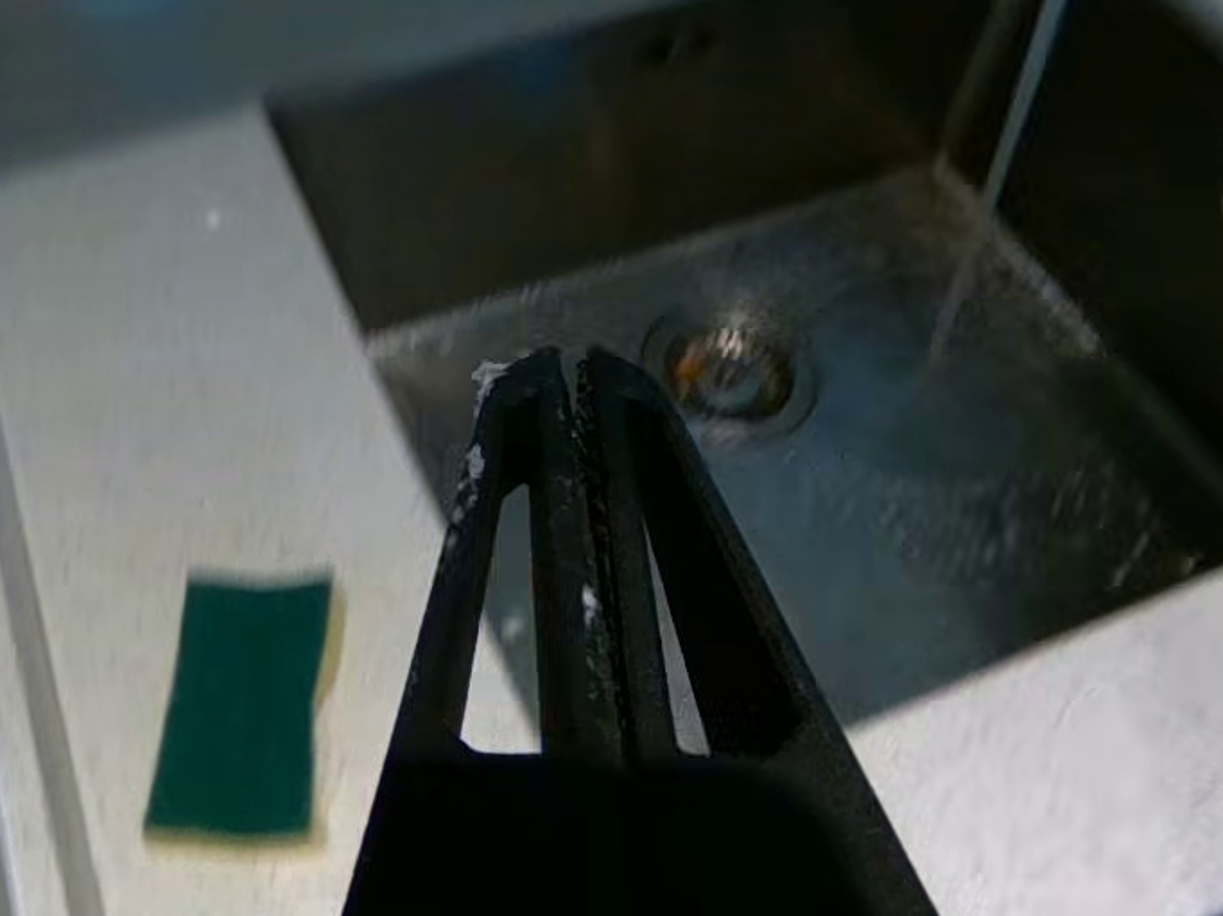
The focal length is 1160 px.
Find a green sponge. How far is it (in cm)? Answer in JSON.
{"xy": [241, 705], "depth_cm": 43.3}
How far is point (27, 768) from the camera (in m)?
0.40
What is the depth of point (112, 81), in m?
0.64
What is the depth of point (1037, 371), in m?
0.75
